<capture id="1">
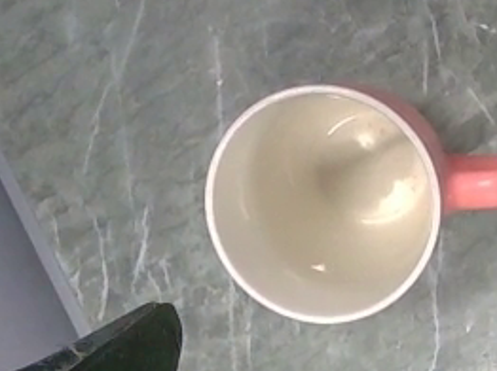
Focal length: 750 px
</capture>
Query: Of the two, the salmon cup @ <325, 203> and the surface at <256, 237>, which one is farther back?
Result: salmon cup @ <325, 203>
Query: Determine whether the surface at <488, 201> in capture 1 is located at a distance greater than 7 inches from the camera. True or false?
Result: True.
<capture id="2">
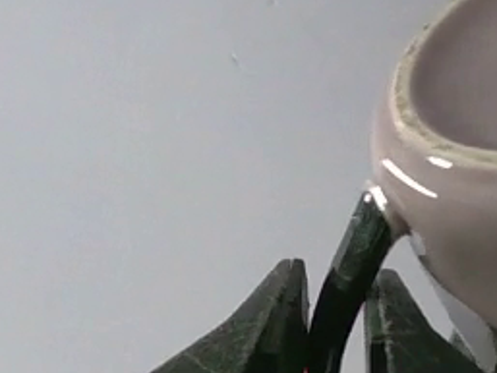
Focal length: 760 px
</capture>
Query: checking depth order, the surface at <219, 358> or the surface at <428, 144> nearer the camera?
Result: surface at <219, 358>
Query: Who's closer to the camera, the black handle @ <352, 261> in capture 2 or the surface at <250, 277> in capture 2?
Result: black handle @ <352, 261> in capture 2
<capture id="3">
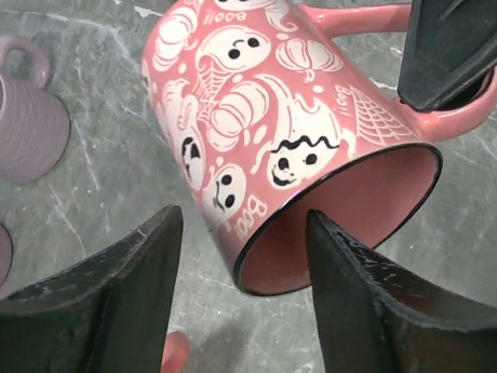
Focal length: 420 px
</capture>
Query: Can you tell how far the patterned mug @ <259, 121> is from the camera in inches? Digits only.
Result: 5.3
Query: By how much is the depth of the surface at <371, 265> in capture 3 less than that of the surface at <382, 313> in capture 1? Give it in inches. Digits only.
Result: 10.1
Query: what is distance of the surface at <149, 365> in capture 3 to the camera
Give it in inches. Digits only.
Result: 4.5
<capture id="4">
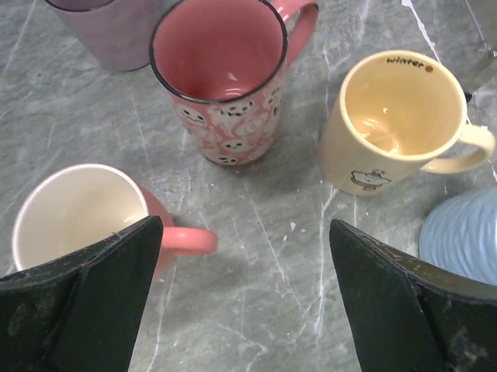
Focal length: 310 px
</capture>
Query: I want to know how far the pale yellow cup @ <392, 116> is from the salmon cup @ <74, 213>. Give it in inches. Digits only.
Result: 10.4
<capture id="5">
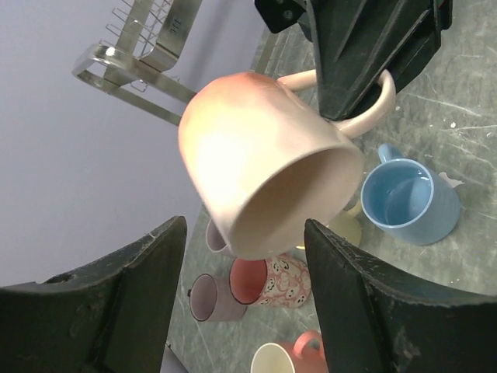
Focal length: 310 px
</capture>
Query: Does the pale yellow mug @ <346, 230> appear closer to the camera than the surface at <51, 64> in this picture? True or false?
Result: True.
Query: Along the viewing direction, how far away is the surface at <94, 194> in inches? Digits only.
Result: 26.6
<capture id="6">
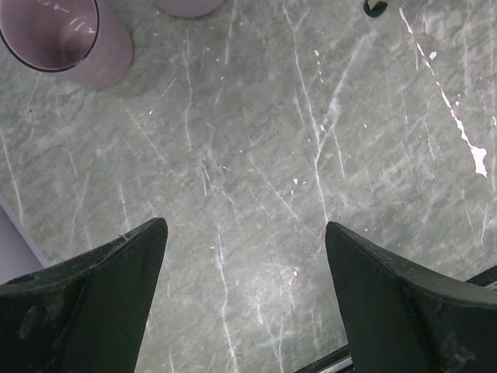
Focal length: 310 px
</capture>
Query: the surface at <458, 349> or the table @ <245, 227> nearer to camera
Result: surface at <458, 349>
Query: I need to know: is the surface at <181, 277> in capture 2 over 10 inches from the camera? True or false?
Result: True.
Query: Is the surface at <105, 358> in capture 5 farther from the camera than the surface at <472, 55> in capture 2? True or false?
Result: False.
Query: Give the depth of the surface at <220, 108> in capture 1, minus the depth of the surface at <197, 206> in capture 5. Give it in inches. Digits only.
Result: -18.8
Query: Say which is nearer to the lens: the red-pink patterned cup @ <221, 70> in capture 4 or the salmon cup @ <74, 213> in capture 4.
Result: salmon cup
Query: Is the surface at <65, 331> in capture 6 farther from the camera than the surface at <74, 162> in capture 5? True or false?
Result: False.
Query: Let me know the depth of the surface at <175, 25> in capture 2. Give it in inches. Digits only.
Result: 22.4
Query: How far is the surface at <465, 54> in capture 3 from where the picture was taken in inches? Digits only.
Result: 5.5
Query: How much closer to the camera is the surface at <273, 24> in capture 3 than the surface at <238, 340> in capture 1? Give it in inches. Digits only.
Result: 9.0
